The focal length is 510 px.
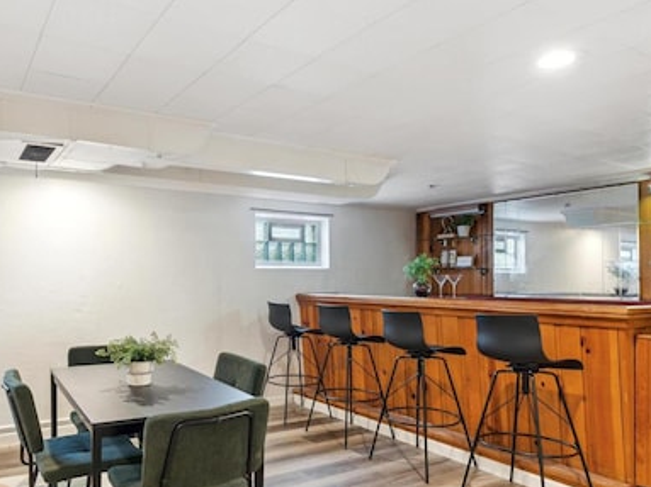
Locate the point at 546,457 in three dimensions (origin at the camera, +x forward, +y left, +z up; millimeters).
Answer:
(3263, -1297, -1294)

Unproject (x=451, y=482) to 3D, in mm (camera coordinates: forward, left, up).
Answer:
(3465, -807, -1585)

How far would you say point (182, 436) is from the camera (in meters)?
1.73

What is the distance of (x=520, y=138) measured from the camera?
4.04 meters

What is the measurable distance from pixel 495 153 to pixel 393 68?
2047 millimetres

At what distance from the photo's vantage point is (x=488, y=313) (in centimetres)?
370

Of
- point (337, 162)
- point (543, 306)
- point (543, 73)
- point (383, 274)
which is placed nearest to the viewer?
point (543, 73)

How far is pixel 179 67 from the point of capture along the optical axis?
98.0 inches

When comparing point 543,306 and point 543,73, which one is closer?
point 543,73

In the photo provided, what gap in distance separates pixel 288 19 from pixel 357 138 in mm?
1886

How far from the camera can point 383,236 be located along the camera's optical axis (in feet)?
22.4

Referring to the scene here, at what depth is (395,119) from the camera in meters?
3.52

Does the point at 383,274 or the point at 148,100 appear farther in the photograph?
the point at 383,274

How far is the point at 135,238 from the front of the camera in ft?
14.7

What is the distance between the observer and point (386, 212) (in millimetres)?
6916

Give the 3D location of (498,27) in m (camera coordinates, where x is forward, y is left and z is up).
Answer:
(2.32, -0.69, 0.88)

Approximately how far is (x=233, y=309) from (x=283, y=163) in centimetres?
176

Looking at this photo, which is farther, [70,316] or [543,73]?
[70,316]

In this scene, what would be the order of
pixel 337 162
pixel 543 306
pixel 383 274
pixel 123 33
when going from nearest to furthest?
pixel 123 33, pixel 543 306, pixel 337 162, pixel 383 274

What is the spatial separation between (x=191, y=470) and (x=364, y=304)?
3150 mm

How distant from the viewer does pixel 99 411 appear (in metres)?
1.98

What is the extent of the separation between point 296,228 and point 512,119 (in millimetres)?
2927

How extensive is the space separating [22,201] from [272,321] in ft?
8.14
